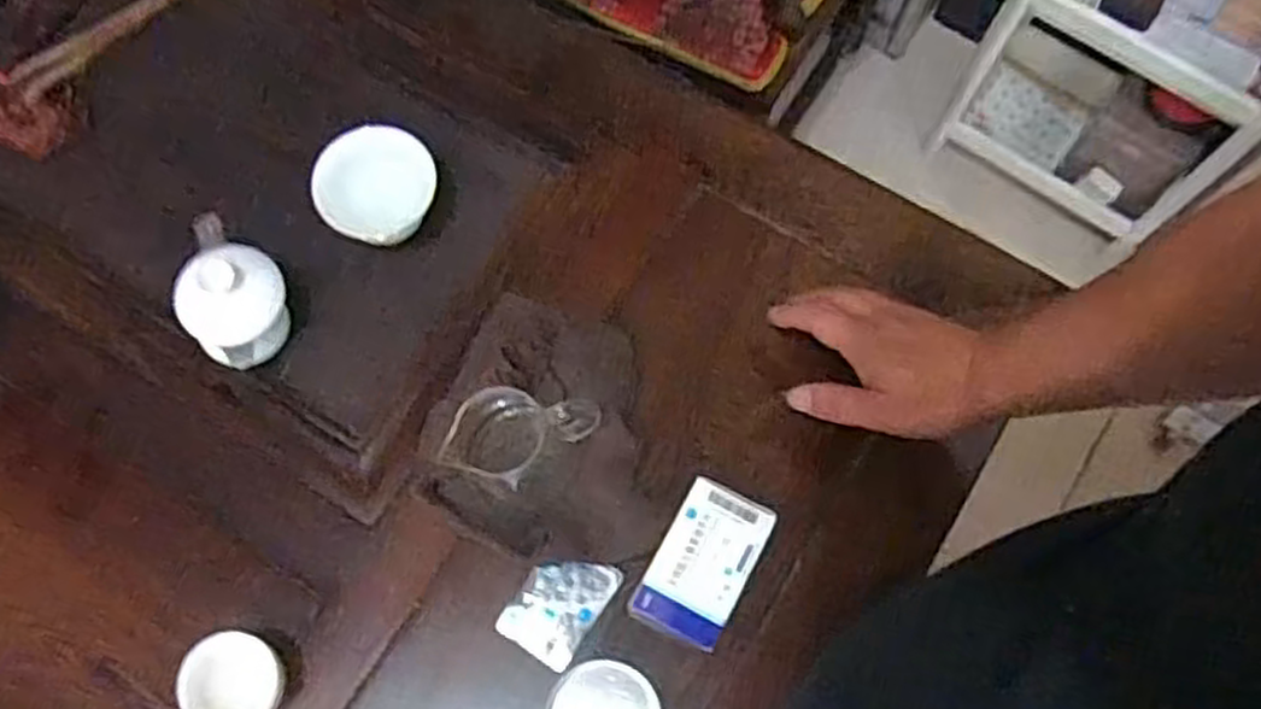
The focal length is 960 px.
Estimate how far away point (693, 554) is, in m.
0.672
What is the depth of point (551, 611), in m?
0.673
